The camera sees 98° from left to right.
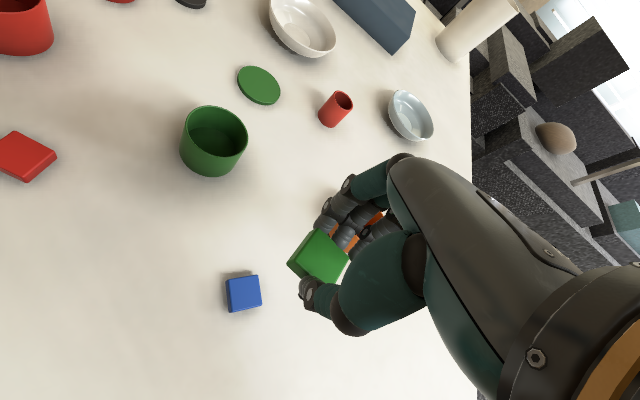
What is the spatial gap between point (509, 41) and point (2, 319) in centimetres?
197.6

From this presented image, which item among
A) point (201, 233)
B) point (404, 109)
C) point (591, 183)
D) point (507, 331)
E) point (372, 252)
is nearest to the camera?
point (507, 331)

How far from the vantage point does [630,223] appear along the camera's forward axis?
1.88 m

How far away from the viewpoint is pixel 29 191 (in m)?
0.25

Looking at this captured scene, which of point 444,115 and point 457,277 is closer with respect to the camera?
point 457,277

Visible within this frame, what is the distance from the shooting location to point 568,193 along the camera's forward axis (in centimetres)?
173.2

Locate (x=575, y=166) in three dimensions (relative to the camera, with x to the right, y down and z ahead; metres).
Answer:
(1.804, -0.236, 1.971)

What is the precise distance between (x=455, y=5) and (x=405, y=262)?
1.84 meters

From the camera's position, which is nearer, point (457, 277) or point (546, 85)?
point (457, 277)

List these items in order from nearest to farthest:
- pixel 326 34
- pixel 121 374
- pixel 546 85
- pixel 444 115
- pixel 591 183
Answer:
pixel 121 374 < pixel 326 34 < pixel 444 115 < pixel 546 85 < pixel 591 183

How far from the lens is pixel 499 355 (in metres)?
0.06

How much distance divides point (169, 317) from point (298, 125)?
0.32m

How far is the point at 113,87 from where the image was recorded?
0.32 meters

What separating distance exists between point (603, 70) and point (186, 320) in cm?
222.4

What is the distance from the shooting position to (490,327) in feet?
0.21

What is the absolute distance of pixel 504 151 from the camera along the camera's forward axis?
1454mm

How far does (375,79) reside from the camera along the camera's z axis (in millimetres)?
631

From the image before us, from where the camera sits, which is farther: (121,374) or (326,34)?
(326,34)

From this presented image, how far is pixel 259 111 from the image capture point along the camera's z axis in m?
0.42

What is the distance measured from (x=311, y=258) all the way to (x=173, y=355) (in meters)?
0.18

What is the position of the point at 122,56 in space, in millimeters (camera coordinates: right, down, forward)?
(-237, -173, 336)

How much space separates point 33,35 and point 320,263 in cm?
35.3

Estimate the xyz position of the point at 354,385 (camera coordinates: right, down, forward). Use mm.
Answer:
(42, 226, 340)
